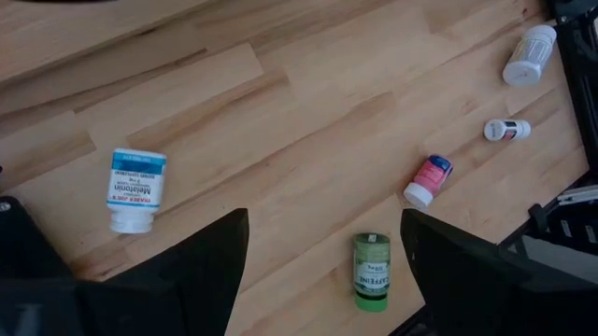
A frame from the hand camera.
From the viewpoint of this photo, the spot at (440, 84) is 46.9 centimeters away.
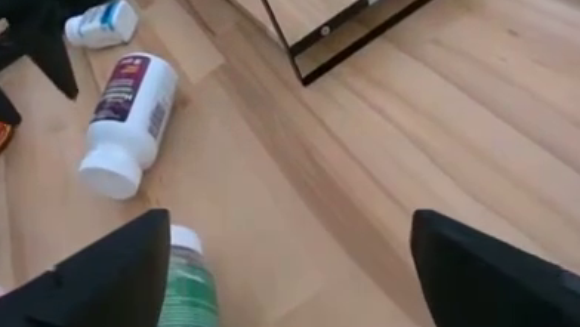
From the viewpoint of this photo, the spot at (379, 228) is 32.6 centimeters away.
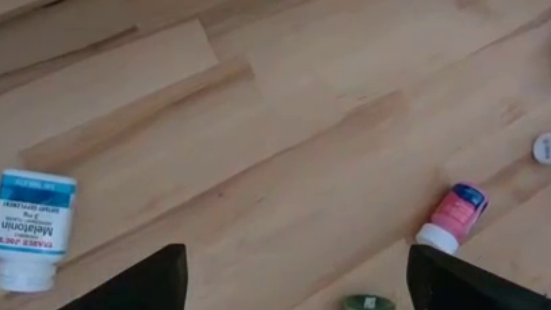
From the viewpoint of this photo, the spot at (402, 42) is 45.5 centimeters away.
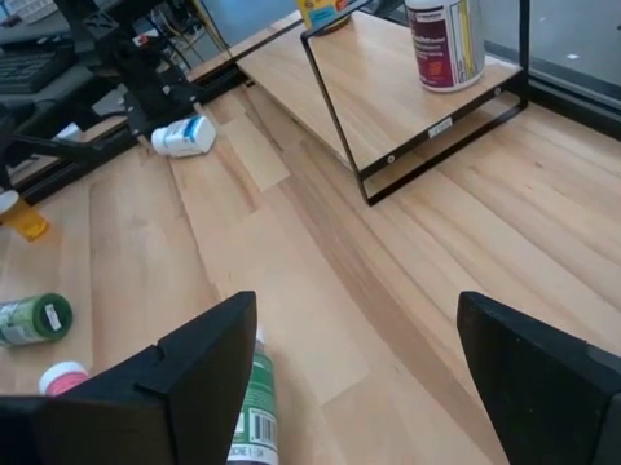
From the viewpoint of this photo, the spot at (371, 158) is 40.0 centimeters away.
